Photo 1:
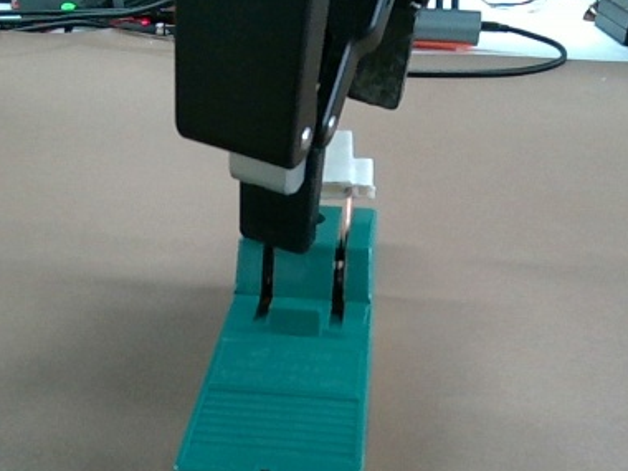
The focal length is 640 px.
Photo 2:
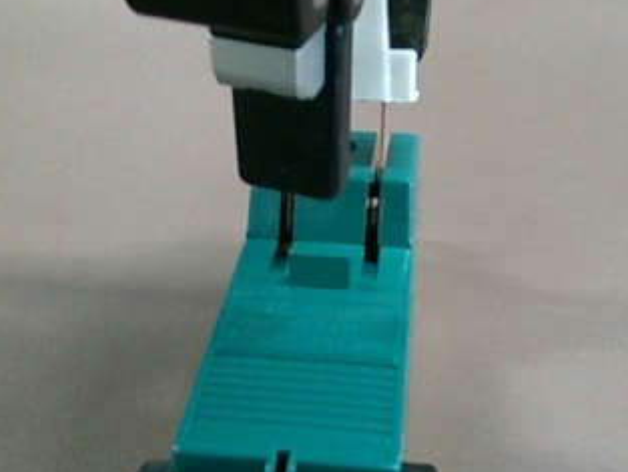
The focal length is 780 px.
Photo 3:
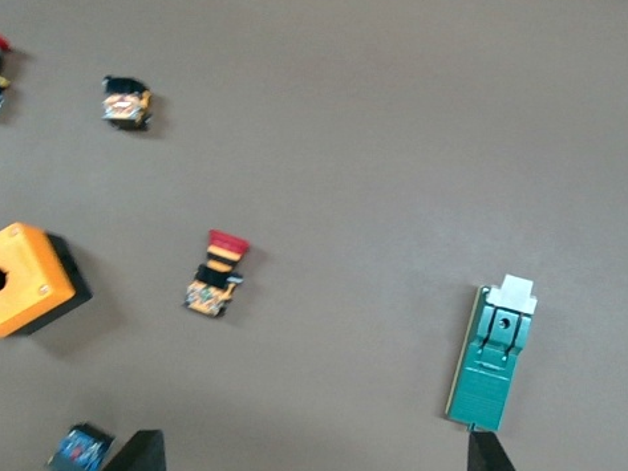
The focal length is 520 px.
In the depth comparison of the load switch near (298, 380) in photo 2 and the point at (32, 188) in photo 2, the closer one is the load switch near (298, 380) in photo 2.
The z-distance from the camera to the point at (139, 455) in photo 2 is 18.1 centimeters.
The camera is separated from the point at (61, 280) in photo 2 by 23.9 centimeters.
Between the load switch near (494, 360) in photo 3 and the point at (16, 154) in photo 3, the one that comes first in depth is the load switch near (494, 360) in photo 3.
